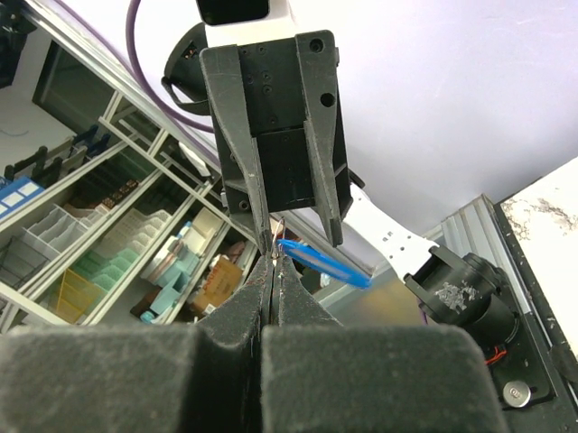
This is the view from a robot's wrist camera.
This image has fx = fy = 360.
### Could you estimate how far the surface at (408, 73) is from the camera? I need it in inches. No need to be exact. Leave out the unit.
23

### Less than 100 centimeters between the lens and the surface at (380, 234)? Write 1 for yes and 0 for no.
1

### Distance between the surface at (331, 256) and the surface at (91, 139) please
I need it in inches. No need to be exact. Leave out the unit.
93

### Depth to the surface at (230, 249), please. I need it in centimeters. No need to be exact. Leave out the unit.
280

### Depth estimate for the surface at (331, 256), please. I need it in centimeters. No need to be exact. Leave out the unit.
80

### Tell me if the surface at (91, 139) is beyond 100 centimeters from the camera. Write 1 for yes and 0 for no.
1

